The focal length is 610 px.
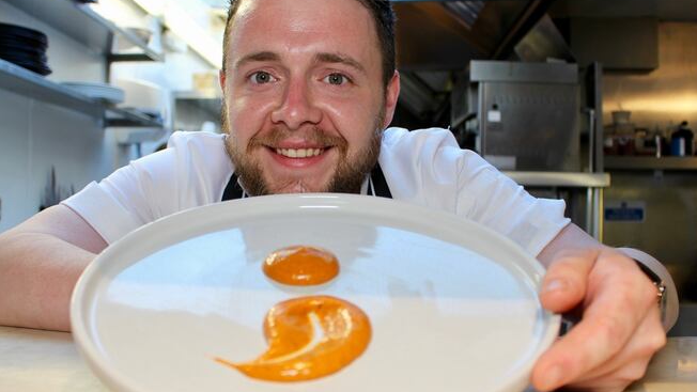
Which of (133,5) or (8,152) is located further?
(133,5)

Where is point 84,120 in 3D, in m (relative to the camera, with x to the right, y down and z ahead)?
(-1.57, -0.45, 3.63)

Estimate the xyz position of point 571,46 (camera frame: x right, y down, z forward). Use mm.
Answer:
(1599, -1074, 4408)

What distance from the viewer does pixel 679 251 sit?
14.1 feet

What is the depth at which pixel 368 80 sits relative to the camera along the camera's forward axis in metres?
1.38

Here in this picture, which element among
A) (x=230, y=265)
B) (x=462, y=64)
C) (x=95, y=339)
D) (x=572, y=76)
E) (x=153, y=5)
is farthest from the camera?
(x=462, y=64)

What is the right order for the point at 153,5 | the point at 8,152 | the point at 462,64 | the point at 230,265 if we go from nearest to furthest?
the point at 230,265 < the point at 8,152 < the point at 153,5 < the point at 462,64

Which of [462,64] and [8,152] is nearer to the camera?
[8,152]

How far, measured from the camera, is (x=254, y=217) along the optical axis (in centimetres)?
73

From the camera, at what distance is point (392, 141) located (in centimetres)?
164

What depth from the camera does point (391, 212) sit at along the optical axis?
72 centimetres

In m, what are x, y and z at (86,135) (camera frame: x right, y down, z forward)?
(-1.57, -0.36, 3.65)

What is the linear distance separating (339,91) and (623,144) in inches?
134

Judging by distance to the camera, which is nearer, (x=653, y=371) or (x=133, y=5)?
(x=653, y=371)

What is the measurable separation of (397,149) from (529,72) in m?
2.29

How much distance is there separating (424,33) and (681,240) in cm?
231

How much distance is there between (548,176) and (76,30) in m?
2.68

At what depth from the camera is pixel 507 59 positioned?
4.58 meters

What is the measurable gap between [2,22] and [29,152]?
2.58ft

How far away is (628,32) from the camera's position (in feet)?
14.2

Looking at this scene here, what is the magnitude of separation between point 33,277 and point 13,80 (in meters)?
1.95

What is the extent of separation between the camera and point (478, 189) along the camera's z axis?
141 cm

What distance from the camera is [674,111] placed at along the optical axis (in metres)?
4.42
